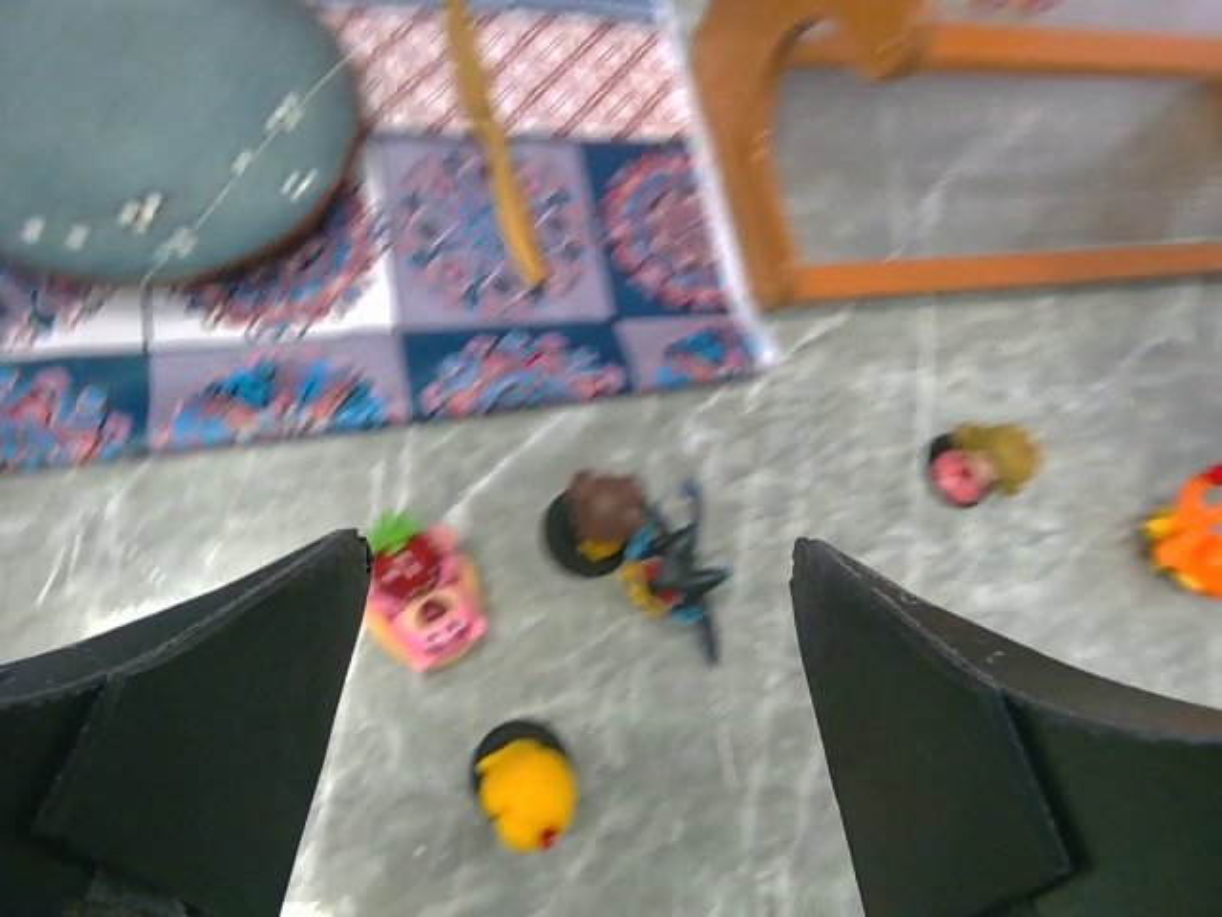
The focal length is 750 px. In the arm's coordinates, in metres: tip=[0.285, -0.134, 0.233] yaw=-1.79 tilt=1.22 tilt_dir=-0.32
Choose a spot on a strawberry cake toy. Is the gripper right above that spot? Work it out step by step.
Strawberry cake toy: pixel (422, 606)
Where the gripper would land: (477, 637)
Error right in the image ≈ -0.025 m
Error up in the image ≈ 0.012 m
Image right, in the arm's axes = (cos(yaw), sin(yaw)) = (cos(-1.79), sin(-1.79)) = (-0.217, -0.976)
Image up, in the arm's axes = (-sin(yaw), cos(yaw)) = (0.976, -0.217)
Move = error right × image right + error up × image up = -0.025 × (-0.217, -0.976) + 0.012 × (0.976, -0.217) = (0.017, 0.022) m
Target = tip + move = (0.285, -0.134) + (0.017, 0.022) = (0.302, -0.112) m
Distance to move = √(0.017² + 0.022²) = 0.028 m
Lined up (within 0.02 m)? 0.028 ≥ 0.02, so no
